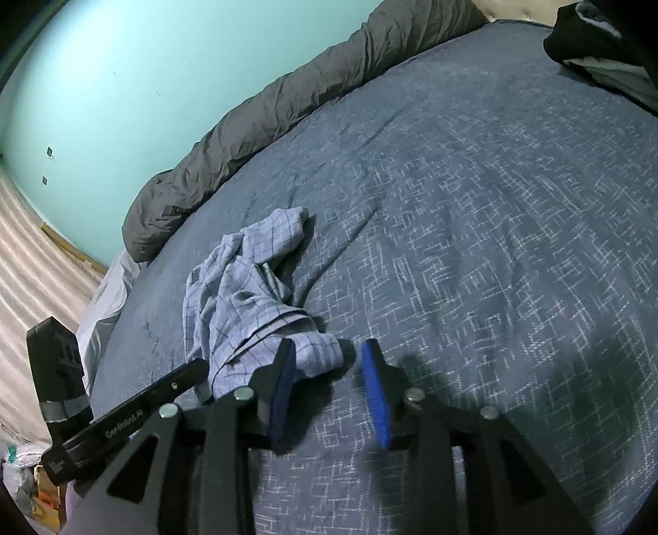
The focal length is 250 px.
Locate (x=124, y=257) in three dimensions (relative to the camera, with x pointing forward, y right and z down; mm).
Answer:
(1105, -1164, -142)

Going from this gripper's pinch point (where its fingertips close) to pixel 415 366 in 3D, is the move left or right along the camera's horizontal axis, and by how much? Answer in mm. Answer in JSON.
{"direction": "right", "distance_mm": 49}

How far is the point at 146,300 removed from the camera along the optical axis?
647mm

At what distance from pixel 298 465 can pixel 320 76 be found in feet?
2.89

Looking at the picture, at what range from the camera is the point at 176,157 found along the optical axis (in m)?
1.02

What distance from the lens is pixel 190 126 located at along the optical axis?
3.014ft

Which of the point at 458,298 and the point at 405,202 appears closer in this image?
the point at 458,298

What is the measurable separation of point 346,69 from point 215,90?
25.64 inches

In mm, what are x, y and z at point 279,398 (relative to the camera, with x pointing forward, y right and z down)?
(85, -18, 43)

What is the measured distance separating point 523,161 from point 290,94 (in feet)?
2.49

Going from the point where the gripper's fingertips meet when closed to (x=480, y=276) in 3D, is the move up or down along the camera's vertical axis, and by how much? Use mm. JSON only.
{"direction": "up", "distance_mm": 40}

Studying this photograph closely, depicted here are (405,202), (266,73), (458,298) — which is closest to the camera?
(458,298)

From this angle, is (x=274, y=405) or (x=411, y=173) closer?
(x=274, y=405)

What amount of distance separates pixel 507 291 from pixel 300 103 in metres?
0.79

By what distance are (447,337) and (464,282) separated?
37 millimetres

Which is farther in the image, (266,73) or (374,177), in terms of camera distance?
(266,73)

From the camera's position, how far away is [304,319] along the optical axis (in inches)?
7.12

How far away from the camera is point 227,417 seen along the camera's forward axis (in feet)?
0.22

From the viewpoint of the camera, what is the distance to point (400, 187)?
0.730 feet

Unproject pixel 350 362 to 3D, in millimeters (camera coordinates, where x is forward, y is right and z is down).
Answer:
(161, 15, 53)

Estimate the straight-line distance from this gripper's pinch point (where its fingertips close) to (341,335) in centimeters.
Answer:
5.0

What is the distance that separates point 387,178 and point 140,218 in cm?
109.1

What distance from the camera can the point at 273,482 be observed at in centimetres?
13.6

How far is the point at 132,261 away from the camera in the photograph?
1134 millimetres

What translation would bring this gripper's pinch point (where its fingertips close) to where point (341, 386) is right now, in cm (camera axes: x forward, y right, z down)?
(2.6, 0.8, 3.2)

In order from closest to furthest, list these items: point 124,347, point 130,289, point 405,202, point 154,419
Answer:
point 154,419 → point 405,202 → point 124,347 → point 130,289

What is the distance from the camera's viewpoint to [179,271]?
1.744 feet
